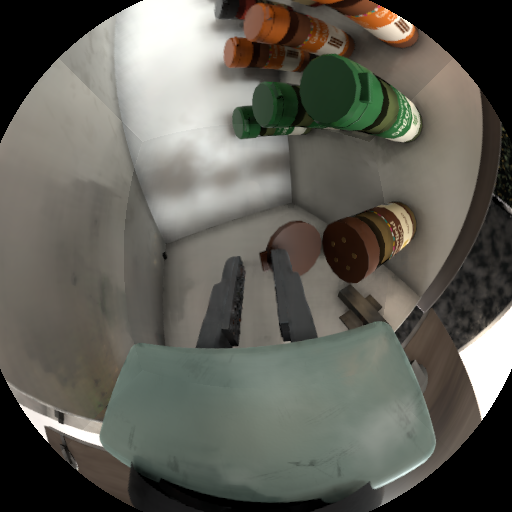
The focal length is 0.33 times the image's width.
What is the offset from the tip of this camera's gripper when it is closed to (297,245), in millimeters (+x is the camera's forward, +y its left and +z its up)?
(-15, -29, 2)

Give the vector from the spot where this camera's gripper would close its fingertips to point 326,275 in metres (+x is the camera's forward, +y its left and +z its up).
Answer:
(0.041, -0.077, -0.027)

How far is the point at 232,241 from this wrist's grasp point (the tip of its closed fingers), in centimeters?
12.3

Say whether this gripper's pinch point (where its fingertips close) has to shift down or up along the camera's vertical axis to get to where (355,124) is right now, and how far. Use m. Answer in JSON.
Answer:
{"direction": "up", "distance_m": 0.064}

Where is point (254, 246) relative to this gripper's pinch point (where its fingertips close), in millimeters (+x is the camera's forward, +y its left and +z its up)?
(99, 3, 8)

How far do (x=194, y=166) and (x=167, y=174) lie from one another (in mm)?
44

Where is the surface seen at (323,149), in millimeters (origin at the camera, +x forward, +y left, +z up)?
(192, -95, 151)

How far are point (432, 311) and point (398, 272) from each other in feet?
0.217

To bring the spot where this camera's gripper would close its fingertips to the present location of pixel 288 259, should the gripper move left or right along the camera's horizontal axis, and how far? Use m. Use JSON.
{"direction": "right", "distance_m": 0.018}

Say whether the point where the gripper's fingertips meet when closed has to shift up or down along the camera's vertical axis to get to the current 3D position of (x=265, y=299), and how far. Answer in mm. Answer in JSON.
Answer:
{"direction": "down", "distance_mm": 49}

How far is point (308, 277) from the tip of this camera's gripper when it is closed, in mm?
76

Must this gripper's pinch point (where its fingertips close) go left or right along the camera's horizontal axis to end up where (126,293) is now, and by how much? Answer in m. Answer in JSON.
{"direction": "left", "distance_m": 0.104}

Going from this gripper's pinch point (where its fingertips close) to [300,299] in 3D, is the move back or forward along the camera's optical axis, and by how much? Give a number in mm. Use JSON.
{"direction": "back", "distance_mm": 65}

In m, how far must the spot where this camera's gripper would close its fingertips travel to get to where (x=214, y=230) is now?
0.173

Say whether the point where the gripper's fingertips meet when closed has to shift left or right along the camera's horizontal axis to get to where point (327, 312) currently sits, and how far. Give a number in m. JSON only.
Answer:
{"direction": "right", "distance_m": 0.065}

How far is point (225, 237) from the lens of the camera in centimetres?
26.3

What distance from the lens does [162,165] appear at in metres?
0.203

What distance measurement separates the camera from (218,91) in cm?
16.4

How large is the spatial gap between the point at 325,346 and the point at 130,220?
0.204m

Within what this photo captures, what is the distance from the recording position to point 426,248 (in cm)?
10.6
